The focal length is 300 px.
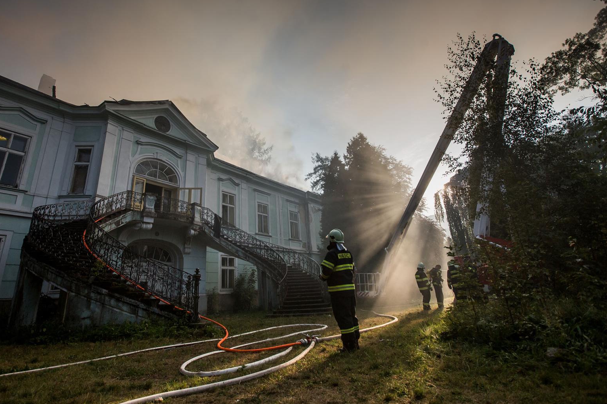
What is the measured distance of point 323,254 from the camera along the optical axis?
2209cm

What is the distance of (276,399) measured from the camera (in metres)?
2.91

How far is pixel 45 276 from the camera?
23.8ft

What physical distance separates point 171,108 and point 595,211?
54.6 ft

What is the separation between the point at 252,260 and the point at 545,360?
1141 centimetres

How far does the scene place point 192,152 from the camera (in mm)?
16008

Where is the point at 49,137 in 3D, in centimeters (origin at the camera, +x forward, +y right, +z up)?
(1219, -1037, 262)

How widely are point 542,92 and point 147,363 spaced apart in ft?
43.5

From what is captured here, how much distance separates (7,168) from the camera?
36.8ft

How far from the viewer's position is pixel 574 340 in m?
3.33

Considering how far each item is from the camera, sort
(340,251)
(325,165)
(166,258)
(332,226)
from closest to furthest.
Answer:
1. (340,251)
2. (166,258)
3. (332,226)
4. (325,165)

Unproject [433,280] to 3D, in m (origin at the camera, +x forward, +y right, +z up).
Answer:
(10.78, 4.74, -2.85)

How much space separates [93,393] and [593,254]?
23.8 ft

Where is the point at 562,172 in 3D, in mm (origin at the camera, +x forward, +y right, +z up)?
(8722, 7729, 885)

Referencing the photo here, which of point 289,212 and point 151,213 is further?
point 289,212

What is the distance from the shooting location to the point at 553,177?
8796 millimetres

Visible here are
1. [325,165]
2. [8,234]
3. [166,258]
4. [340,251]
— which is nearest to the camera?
[340,251]

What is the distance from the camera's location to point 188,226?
1362 centimetres

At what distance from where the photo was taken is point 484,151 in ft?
34.1

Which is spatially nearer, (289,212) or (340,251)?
(340,251)

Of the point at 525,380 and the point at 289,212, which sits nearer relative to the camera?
the point at 525,380

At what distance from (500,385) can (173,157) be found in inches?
609

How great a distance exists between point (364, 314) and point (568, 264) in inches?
293
